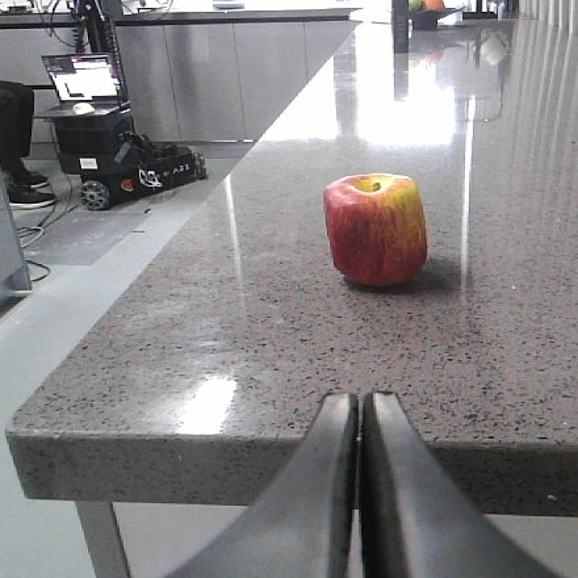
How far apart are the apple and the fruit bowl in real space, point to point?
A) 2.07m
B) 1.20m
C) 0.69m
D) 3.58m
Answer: A
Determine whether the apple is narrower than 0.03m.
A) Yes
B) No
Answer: B
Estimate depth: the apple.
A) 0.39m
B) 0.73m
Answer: A
